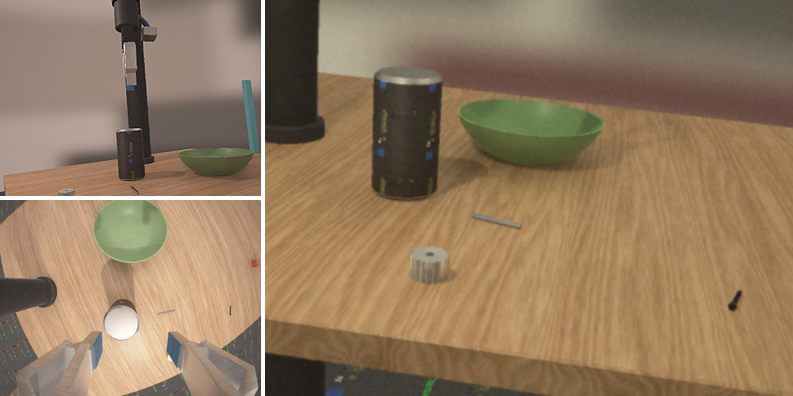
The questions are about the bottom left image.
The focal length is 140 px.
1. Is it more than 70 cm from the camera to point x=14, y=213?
nope
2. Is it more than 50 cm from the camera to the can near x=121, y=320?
nope
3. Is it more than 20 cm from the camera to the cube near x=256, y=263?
yep
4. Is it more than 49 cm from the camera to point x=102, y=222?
nope
